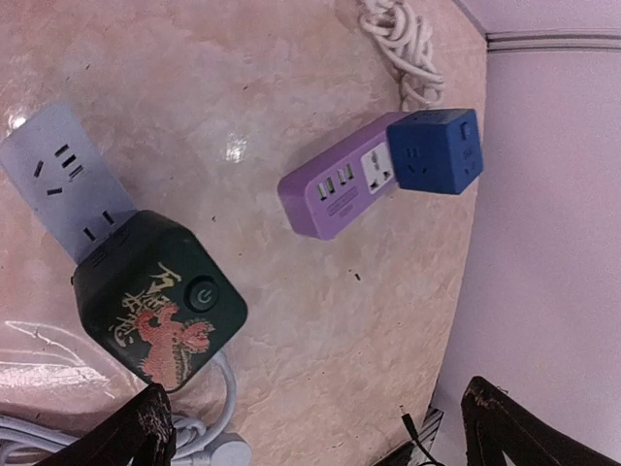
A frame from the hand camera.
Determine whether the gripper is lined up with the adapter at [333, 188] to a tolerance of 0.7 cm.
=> No.
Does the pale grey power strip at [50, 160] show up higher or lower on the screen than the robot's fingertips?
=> Higher.
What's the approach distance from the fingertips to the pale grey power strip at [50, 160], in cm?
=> About 6.6 cm.
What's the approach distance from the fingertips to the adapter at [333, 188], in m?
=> About 0.171 m.
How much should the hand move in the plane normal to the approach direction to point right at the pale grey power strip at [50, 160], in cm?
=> 12.2 cm to the left, then 6.2 cm up.
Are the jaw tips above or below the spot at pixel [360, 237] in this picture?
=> Below.
